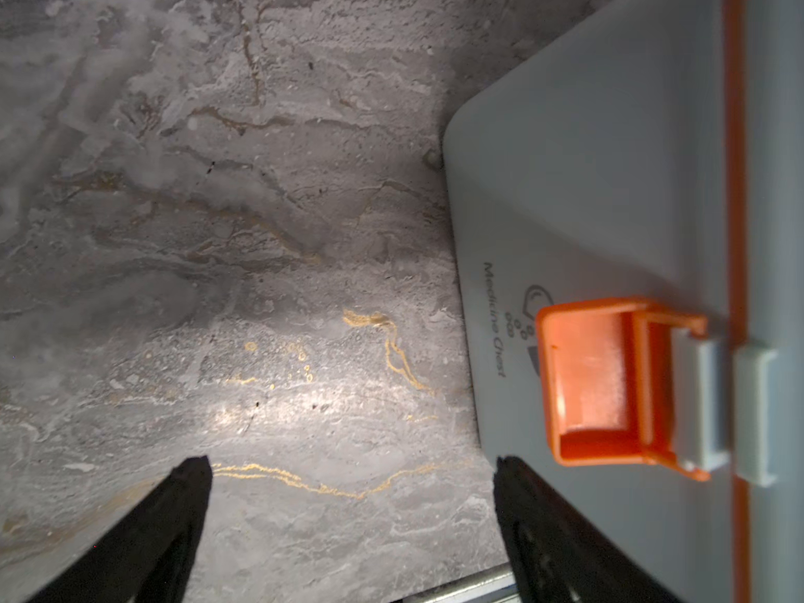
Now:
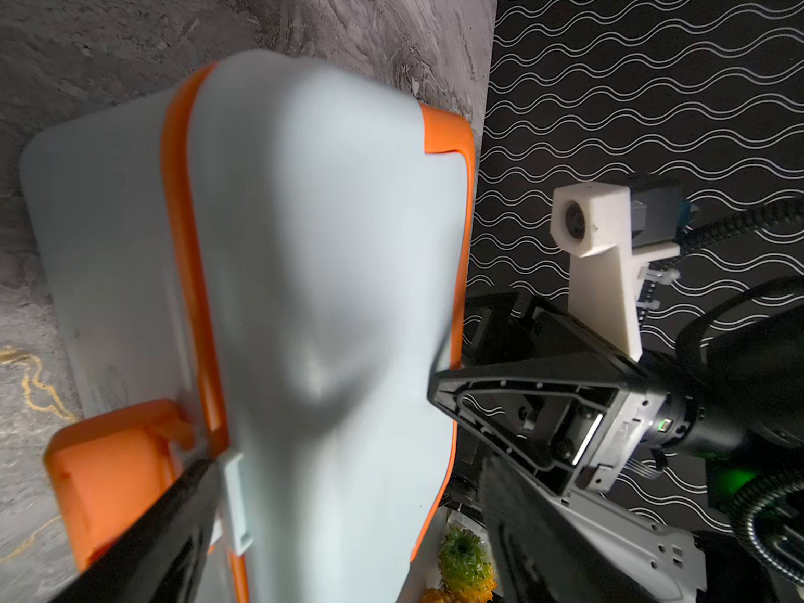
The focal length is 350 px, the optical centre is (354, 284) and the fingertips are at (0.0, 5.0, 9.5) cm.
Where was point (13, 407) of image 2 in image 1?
[379, 363]
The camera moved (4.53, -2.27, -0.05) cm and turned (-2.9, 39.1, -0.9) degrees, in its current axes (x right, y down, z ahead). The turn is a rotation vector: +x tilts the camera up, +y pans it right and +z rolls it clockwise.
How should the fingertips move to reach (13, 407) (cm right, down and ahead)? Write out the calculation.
Match in image 1: (379, 363)
Lens distortion: small
Corrected for the turn = (379, 363) rotated by (2.9, -39.1, 0.9) degrees = (109, 357)
Disparity in x = 109 - 13 = 96 px
Pixels from centre = 109 - 354 = -245 px
Depth = (focal length * move right - pixels from centre * move ahead) / disparity = (350 * 4.53 - (-245) * (-0.05)) / 96 = (1585.5 - 12.25) / 96 = 1573.25 / 96 = 16.4 cm
Right of the camera ~ -16.0 cm
Down from the camera ~ 5.5 cm
Offset = (right, down, depth) - fingertips = (-16.0, 5.5, 16.4) - (0.0, 5.0, 9.5) = (-16.0, 0.5, 6.9) cm
Between the fingers? no
